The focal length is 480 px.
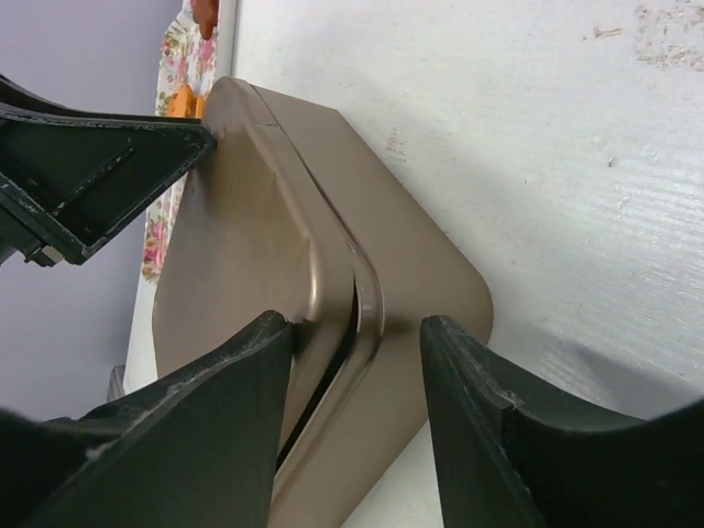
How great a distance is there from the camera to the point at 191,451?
2.55 inches

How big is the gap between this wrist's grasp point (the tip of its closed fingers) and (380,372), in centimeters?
1.8

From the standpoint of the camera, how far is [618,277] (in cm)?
13.9

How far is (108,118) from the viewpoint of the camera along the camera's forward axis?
223 millimetres

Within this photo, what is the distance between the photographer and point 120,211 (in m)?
0.232

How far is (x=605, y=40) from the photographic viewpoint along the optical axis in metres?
0.146

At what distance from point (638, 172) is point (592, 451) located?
11.9 centimetres

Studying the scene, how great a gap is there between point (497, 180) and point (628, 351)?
75 millimetres

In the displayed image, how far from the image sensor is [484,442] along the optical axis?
0.079m

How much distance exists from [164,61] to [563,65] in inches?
21.49

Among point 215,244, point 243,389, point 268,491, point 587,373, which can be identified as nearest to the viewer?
point 243,389

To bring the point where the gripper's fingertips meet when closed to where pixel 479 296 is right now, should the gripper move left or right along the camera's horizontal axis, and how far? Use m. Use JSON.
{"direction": "right", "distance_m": 0.044}

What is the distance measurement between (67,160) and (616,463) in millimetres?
241

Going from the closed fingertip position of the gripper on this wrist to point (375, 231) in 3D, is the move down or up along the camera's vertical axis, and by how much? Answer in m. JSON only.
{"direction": "up", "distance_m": 0.029}

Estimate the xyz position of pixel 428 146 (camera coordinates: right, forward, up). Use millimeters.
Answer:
(34, 210, 52)

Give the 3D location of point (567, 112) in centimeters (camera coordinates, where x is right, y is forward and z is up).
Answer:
(7.1, 15.5, 5.0)

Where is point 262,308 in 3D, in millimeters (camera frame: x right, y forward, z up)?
(-31, 167, -16)

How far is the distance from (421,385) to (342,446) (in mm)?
36

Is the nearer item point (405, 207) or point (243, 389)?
point (243, 389)

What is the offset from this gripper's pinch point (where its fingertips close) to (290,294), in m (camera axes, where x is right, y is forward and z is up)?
(-0.021, 0.002, 0.009)

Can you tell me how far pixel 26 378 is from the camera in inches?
27.34

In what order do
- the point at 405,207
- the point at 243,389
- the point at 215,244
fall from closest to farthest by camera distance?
the point at 243,389 < the point at 405,207 < the point at 215,244

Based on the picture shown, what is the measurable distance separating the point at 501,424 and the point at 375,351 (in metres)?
0.074

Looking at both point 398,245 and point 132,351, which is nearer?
point 398,245

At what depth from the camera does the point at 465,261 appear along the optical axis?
18.1 cm

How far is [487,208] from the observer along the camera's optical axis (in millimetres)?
181

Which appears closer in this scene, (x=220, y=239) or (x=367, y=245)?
(x=367, y=245)
